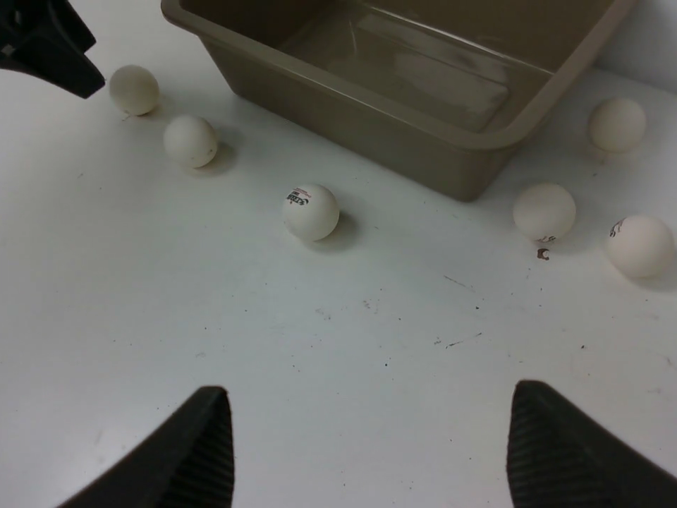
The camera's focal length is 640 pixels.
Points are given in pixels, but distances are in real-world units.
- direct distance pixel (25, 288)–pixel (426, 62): 15 inches
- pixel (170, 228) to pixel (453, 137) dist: 9 inches
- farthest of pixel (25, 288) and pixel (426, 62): Pixel (426, 62)
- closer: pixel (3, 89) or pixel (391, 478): Pixel (391, 478)
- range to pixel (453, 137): 15 inches
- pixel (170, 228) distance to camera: 19 inches
